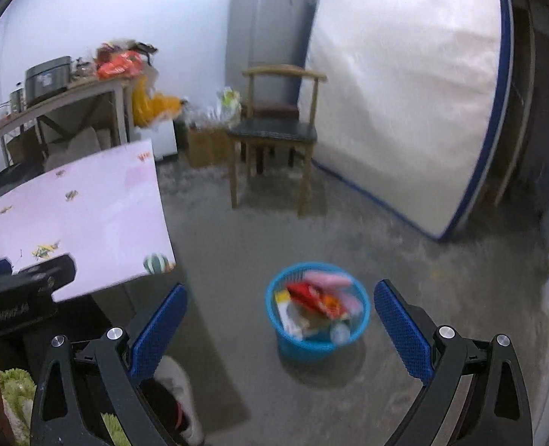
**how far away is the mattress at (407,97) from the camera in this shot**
96.1 cm

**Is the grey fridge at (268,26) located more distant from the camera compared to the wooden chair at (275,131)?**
yes

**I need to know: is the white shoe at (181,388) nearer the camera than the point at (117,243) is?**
no

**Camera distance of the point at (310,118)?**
114.0 cm

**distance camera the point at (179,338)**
59.1 cm

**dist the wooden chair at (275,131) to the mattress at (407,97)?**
76.5 cm

